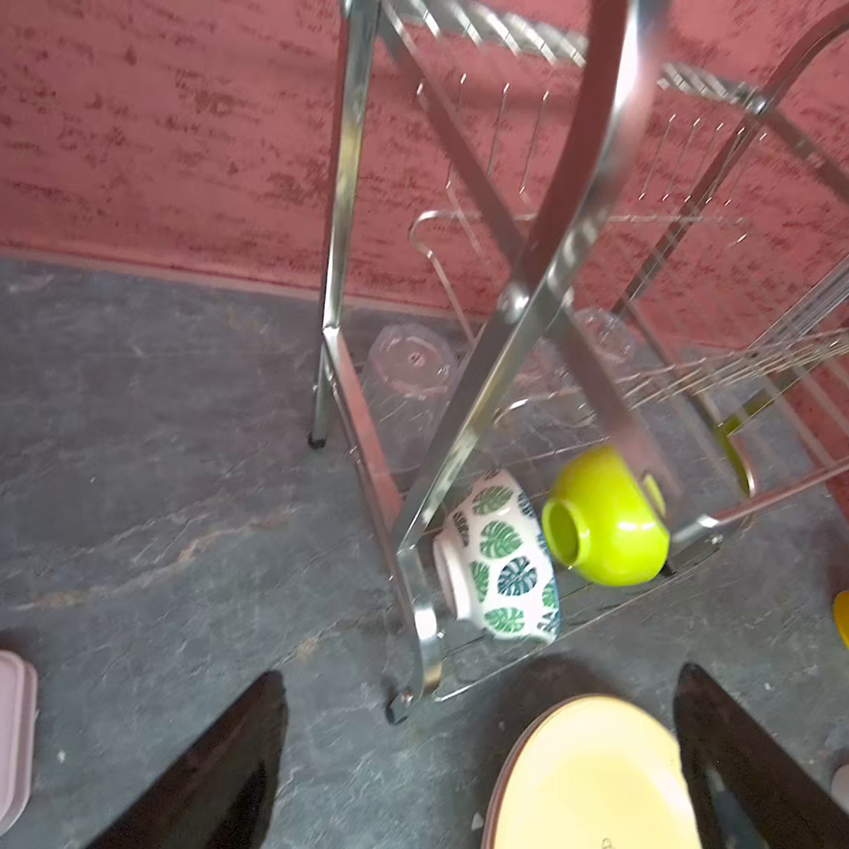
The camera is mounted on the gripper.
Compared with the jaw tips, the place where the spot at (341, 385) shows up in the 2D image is higher.
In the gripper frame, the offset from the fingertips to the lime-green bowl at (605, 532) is 9.8 cm right, 14.1 cm down and 22.2 cm forward.
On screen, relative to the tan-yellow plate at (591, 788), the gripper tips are higher.
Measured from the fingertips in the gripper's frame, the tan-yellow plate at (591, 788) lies 8.5 cm right, 29.2 cm down and 13.7 cm forward.
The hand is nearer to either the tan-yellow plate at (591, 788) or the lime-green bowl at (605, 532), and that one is the lime-green bowl.
